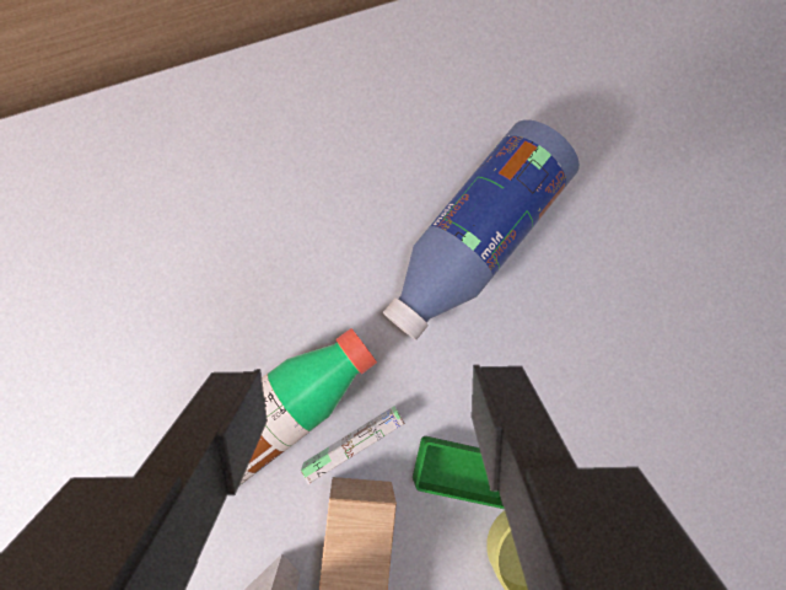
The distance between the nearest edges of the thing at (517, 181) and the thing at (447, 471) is 7.3cm.
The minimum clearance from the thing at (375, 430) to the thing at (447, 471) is 2.1cm.
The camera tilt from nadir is 6 deg.
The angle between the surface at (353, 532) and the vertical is 90 deg.
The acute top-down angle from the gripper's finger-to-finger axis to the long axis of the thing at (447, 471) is 15 deg.
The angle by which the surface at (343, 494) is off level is 88 deg.
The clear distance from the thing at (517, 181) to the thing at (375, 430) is 5.1cm.
